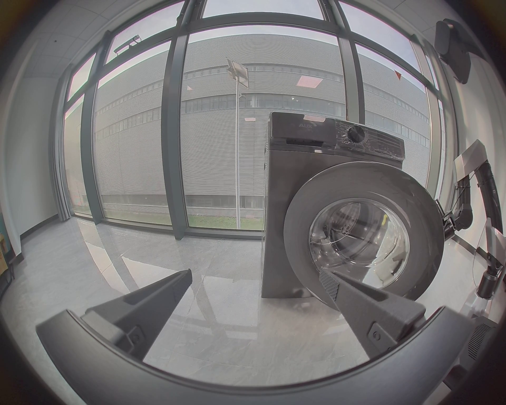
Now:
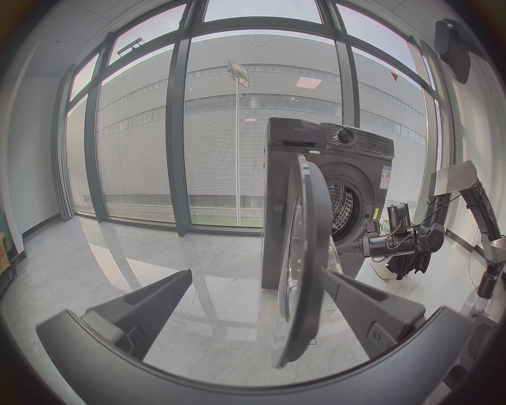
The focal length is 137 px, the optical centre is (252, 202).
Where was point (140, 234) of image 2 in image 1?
[137, 236]
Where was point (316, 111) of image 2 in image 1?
[320, 109]
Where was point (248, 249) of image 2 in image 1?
[247, 254]
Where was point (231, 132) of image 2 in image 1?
[231, 132]
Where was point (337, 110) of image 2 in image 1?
[338, 110]
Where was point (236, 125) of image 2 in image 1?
[235, 125]
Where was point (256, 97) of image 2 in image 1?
[256, 97]
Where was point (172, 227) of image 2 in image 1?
[169, 230]
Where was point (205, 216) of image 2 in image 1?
[204, 219]
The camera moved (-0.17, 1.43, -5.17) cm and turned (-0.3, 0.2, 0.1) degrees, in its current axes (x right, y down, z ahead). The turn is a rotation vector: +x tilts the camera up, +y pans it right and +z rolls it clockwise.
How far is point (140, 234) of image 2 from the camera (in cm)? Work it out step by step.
In image 1: (137, 236)
Lens distortion: too large to triangulate
Estimated depth ≈ 116.1 cm
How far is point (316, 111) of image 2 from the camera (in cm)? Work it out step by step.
In image 1: (320, 109)
Lens distortion: too large to triangulate
Estimated depth ≈ 94.1 cm
